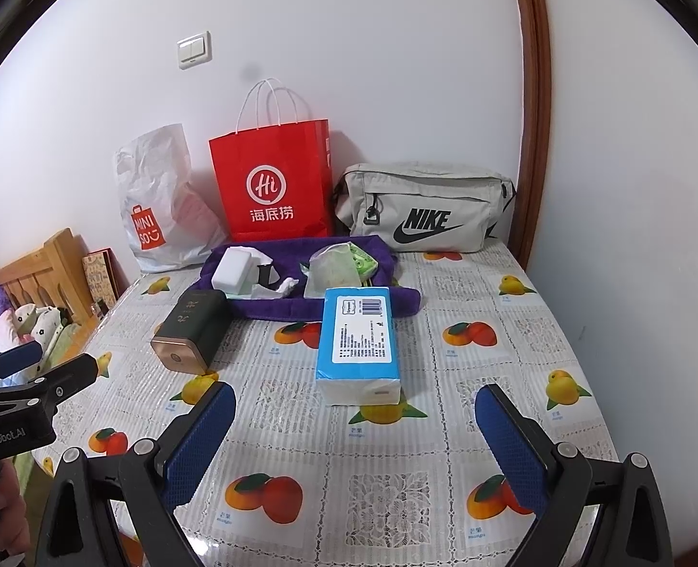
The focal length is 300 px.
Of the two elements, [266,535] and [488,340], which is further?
[488,340]

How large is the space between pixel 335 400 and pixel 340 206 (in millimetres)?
427

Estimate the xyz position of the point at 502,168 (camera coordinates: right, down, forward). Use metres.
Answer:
(0.385, -0.297, 0.638)

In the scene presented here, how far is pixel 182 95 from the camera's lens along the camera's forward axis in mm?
542

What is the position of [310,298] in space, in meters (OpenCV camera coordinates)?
(-0.058, 0.023, 0.436)

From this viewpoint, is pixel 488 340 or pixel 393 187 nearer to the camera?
pixel 488 340

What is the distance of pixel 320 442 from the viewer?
0.932 ft

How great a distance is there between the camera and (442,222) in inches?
22.18

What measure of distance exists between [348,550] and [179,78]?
921mm

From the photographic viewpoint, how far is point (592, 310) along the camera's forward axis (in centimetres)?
44.0

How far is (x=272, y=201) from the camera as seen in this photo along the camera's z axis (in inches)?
22.84

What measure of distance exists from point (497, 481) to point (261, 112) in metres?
0.782

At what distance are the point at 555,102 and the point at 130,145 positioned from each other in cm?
91.6

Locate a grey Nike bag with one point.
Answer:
(426,209)

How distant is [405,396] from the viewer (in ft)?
1.080

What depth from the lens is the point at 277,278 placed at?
541 mm

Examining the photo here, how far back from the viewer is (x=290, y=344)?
0.412 m

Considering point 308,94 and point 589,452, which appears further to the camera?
point 308,94
